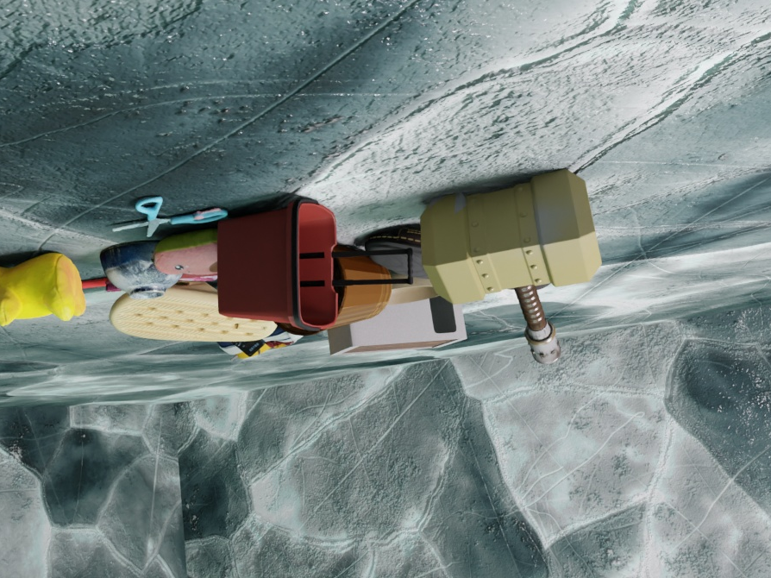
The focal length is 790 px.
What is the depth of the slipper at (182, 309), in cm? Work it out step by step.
Edge pixels: (111, 324), (276, 324)
Actual size across the line of sight ~ 25.6 cm
Apparent size = 276 - 111 = 165 px
Depth = focal length * actual size / apparent size = 790 * 25.6 / 165 = 122.6 cm
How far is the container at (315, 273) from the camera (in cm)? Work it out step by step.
Edge pixels: (216, 270), (410, 272)
Actual size across the line of sight ~ 22.3 cm
Apparent size = sqrt((410 - 216)**2 + (272 - 270)**2) = 194 px
Depth = focal length * actual size / apparent size = 790 * 22.3 / 194 = 90.8 cm
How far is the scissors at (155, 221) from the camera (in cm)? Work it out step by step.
Edge pixels: (115, 231), (215, 207)
Actual size across the line of sight ~ 11.6 cm
Apparent size = sqrt((215 - 115)**2 + (231 - 207)**2) = 103 px
Depth = focal length * actual size / apparent size = 790 * 11.6 / 103 = 89.0 cm
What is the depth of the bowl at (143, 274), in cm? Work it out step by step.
Edge pixels: (104, 275), (180, 275)
Actual size across the line of sight ~ 9.9 cm
Apparent size = 180 - 104 = 76 px
Depth = focal length * actual size / apparent size = 790 * 9.9 / 76 = 102.9 cm
